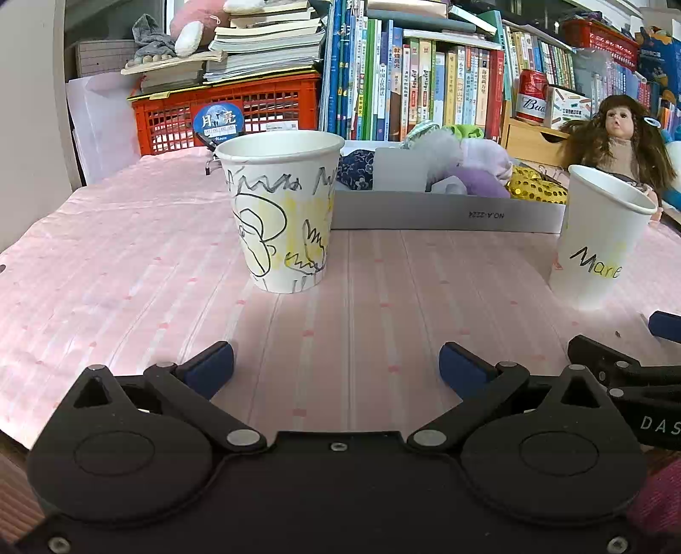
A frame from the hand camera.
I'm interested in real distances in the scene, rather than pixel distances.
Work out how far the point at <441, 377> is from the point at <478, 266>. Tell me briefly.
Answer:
It's about 11.7 centimeters.
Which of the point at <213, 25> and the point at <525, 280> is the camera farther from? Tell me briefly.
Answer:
Looks like the point at <213, 25>.
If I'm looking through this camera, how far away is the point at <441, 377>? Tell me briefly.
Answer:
Somewhere near 14.0 centimeters.
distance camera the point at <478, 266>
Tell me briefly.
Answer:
That's 22.7 centimeters.
